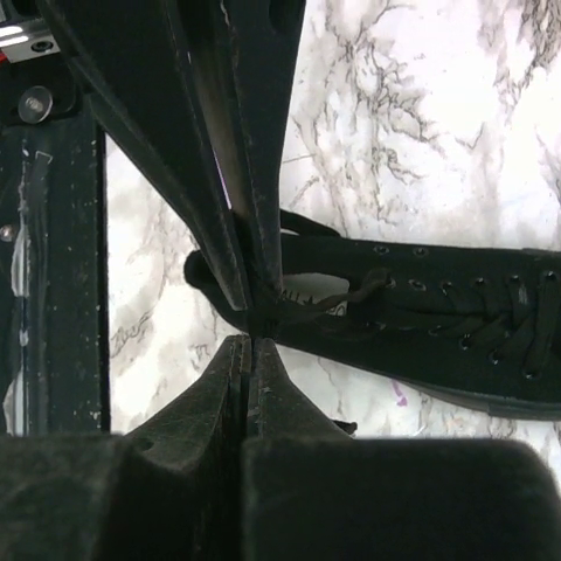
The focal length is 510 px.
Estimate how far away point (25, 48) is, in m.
0.136
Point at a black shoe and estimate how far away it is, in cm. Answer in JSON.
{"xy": [532, 333], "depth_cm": 24.0}
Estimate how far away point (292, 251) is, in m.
0.275
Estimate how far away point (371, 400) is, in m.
0.302
